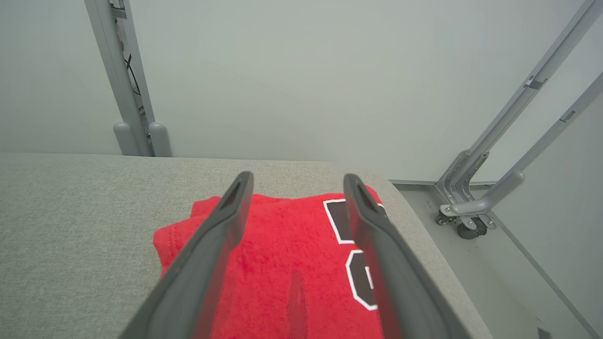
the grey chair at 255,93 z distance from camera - not in frame
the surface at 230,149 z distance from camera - 25.4 in
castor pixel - 464,226
